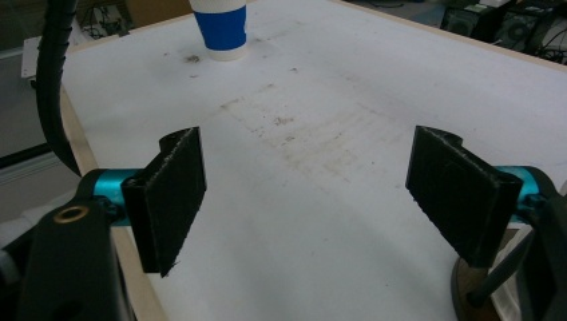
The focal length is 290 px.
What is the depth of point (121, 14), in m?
2.106
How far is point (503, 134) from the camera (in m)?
0.284
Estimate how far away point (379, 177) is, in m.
0.251
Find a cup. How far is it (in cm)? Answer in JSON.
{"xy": [219, 14], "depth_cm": 37.4}
